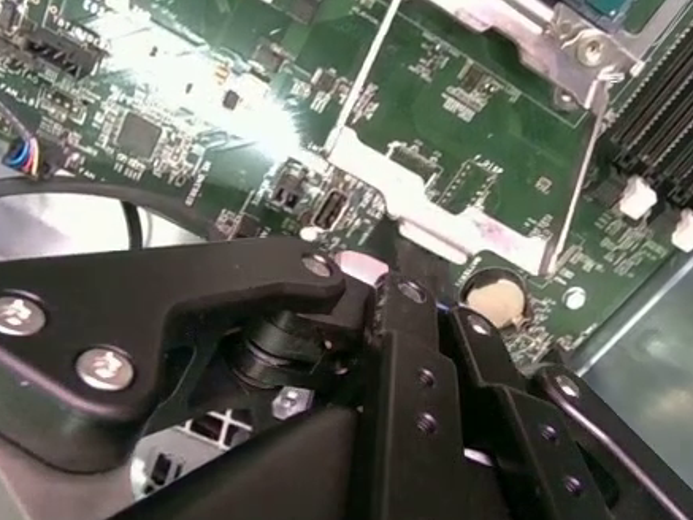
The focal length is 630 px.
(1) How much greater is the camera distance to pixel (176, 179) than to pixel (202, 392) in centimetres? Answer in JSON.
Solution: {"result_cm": 9.1}
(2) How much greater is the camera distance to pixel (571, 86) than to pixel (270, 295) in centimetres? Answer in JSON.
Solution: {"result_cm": 6.9}
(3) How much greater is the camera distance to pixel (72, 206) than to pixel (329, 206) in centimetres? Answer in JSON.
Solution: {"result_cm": 3.3}
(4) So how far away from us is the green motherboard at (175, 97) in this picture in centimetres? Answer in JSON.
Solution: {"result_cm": 18.4}
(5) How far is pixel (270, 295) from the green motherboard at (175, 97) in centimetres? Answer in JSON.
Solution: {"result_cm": 10.1}
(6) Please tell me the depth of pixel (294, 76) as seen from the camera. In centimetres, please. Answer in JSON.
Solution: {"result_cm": 18.0}
